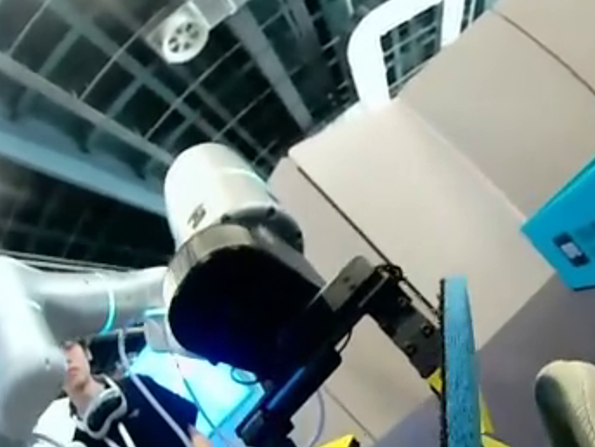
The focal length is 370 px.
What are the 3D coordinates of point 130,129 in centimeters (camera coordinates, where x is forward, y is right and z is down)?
(490.4, -252.7, -146.4)

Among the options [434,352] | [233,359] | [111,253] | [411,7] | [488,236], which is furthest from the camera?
[111,253]

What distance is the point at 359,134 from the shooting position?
1.828 m

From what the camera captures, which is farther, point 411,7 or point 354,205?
point 411,7

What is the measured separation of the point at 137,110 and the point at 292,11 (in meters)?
2.468

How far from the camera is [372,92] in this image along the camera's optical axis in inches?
213.96

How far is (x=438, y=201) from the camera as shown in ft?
5.342

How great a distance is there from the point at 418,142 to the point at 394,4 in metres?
3.840

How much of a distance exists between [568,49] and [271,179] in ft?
5.555

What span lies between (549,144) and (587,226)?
1.535m

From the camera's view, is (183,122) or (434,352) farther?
(183,122)

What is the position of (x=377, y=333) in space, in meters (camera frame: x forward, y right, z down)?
(1.545, 0.349, 0.490)

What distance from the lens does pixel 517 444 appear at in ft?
0.787

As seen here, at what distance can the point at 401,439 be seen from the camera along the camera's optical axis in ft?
1.887

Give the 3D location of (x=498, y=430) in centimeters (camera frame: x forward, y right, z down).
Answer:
(29.7, 20.5, 21.9)

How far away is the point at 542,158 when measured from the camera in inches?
60.38

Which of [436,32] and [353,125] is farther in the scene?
[436,32]

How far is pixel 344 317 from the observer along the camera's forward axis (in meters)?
0.184

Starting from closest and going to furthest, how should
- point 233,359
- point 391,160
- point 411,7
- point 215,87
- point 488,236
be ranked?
point 233,359, point 488,236, point 391,160, point 411,7, point 215,87

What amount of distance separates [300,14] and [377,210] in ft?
14.371

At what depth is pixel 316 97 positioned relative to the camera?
248.52 inches

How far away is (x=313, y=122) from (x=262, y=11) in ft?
8.552

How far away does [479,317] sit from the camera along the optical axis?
4.456 ft
